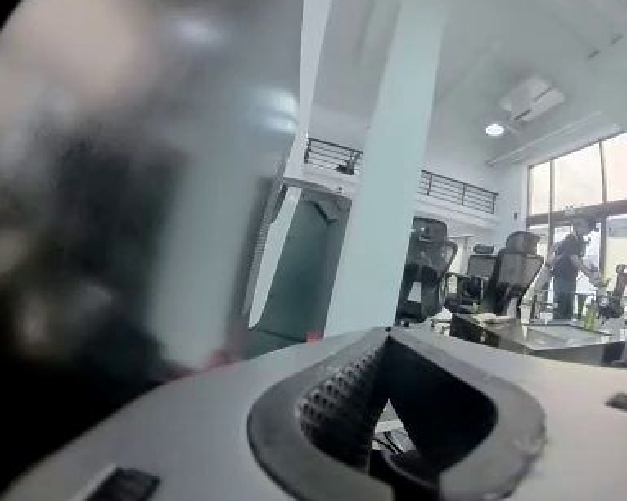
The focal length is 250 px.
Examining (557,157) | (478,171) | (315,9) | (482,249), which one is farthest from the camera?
(478,171)

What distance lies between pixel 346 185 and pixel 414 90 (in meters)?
5.621

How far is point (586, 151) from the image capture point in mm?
3028

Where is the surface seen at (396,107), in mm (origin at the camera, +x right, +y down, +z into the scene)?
(296, -544, 797)

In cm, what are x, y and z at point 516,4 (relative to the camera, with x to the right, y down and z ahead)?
(120.8, -159.0, 74.2)

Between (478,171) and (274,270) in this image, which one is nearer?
(274,270)

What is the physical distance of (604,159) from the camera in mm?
2620

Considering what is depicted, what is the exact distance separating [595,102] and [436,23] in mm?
1743

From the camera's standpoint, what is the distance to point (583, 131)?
290.3cm

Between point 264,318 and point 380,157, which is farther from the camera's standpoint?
point 264,318

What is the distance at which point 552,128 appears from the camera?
338.9cm

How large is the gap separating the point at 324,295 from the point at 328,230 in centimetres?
33.2

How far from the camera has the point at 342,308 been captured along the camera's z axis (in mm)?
852

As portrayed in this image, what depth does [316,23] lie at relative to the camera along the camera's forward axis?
202.9 centimetres

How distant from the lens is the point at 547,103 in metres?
3.161

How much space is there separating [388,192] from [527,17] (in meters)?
1.705

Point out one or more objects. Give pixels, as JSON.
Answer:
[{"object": "fridge wall", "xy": [82, 174]}]

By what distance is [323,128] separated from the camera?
5.996 m
